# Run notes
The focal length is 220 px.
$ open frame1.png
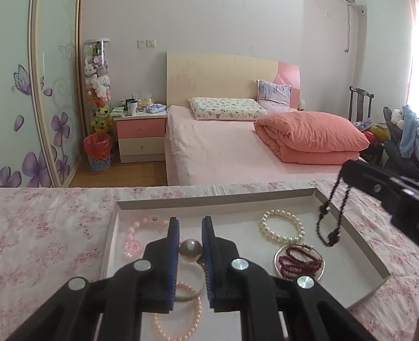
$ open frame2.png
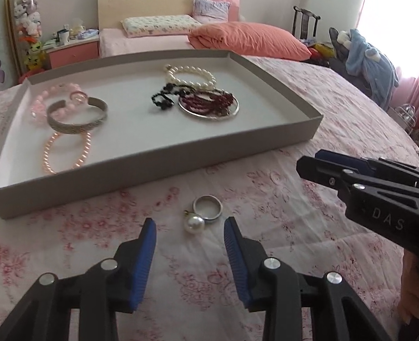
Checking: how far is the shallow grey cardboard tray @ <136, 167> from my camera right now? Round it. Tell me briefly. 14 cm from the camera.
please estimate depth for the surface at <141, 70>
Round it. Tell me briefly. Somewhere near 27 cm.
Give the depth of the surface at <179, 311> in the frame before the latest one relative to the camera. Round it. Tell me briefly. I'd estimate 18 cm.
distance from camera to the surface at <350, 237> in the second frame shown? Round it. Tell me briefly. Roughly 15 cm from the viewpoint.
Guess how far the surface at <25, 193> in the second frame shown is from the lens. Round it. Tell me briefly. The camera is 10 cm from the surface at <25, 193> in the second frame shown.
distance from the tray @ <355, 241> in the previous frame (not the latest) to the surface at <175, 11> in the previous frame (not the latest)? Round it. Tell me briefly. My estimate is 222 cm.
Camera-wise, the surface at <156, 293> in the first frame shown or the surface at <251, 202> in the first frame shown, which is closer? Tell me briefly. The surface at <156, 293> in the first frame shown, it seems.
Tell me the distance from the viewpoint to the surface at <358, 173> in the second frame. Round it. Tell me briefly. Close to 12 cm.
